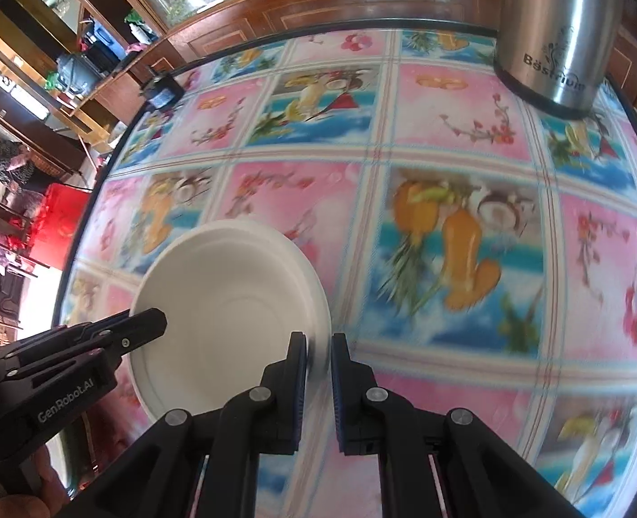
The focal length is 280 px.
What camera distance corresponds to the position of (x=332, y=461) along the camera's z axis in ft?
0.469

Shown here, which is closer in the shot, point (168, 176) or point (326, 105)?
point (326, 105)

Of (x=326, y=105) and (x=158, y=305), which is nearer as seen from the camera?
(x=158, y=305)

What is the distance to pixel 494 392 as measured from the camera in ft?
0.424

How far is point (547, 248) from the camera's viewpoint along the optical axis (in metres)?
0.145

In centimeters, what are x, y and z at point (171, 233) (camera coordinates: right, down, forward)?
(-14.6, -2.7, 24.8)

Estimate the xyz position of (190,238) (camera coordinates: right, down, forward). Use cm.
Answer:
(-7.7, -1.3, 15.4)

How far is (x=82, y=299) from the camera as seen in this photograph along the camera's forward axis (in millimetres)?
279

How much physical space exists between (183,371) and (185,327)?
0.029 meters

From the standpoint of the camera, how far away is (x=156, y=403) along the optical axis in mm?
127

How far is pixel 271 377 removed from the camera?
0.086 m

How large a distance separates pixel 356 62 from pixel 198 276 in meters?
0.281

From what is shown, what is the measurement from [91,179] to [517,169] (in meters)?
3.117

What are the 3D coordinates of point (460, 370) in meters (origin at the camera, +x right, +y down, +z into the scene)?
(0.086, 0.066, 0.141)

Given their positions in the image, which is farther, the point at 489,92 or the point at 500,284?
the point at 489,92

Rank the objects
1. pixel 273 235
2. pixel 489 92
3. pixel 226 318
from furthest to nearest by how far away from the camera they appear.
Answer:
pixel 489 92
pixel 226 318
pixel 273 235

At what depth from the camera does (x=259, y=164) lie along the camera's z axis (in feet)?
0.788

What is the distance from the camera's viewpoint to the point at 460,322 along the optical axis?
0.151m

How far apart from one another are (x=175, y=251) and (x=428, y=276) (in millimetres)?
160

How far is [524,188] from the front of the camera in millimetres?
162

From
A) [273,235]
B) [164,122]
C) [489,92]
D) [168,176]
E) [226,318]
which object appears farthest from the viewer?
[164,122]

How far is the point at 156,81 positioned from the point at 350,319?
0.446m

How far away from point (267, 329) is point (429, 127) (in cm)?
20.2
